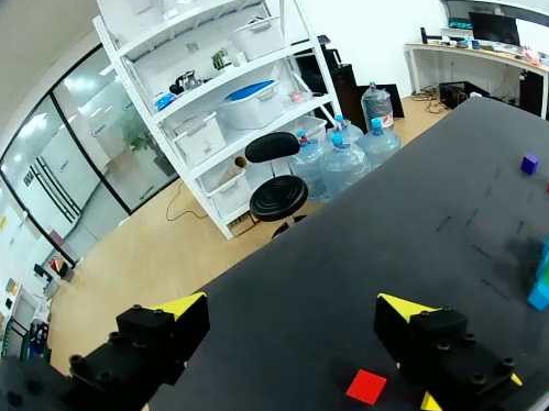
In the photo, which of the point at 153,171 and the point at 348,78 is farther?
the point at 153,171

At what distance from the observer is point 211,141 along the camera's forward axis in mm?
1326

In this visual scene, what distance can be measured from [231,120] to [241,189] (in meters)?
0.482

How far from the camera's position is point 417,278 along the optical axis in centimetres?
24.0

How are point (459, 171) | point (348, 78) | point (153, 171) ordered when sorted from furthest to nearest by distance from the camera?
point (153, 171) > point (348, 78) > point (459, 171)

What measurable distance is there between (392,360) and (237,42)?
1.549m

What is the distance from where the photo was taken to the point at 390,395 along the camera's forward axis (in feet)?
0.508

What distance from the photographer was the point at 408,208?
0.325 meters

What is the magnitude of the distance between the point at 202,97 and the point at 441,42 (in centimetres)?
250.9

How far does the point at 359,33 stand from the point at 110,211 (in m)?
3.848

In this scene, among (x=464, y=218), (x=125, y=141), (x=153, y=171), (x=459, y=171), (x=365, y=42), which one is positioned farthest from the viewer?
(x=153, y=171)

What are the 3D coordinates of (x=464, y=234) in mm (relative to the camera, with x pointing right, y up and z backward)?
(269, -40, -245)

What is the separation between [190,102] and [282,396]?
176.5 cm

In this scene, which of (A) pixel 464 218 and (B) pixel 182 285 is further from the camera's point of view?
(B) pixel 182 285

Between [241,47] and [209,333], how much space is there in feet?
4.734

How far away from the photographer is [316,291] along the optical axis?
290mm

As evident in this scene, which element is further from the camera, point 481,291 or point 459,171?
point 459,171

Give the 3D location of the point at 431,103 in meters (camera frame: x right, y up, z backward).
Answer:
(1.762, 1.187, -2.003)

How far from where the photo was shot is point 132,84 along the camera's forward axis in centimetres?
95.0

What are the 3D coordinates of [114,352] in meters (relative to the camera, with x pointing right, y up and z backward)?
(-0.054, -0.047, -0.051)

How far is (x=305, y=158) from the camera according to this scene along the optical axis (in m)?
1.346

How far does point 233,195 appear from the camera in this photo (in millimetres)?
1524

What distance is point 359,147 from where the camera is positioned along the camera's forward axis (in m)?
1.230
